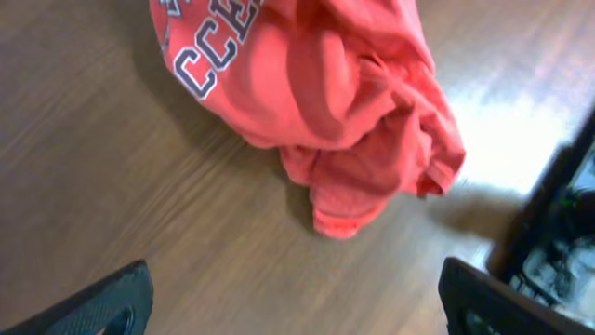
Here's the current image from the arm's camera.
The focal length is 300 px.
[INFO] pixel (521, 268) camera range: 337 mm
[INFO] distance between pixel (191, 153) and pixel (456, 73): 337 mm
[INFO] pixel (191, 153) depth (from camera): 327 mm
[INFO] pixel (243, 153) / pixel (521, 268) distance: 338 mm
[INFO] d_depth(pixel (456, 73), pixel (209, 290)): 71 mm
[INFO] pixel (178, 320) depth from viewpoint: 301 mm
